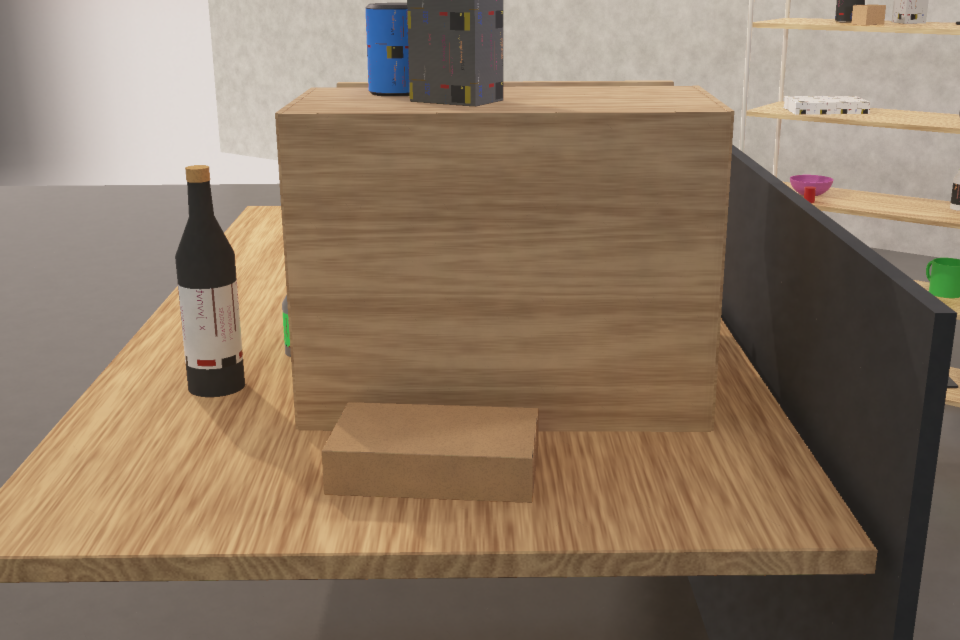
What is the depth value of pixel (835, 136)? Answer: 4.55 m
Next: the bottle seen at (208, 296) or the box seen at (433, 452), which is closer to the camera? Answer: the box
Where along the depth axis is the can seen at (387, 49), counting from the camera? Answer: 1.36 m
Distance from camera to pixel (272, 265) minus distance to pixel (455, 366): what is it? Answer: 0.75 m
How far is pixel (722, 349) beyond pixel (443, 455) as seen from the camera? Answer: 0.46 m
What is the distance between the camera and pixel (611, 408)? Answer: 1.35 m
I'd like the distance from the camera to pixel (502, 242). Answer: 1.28 m
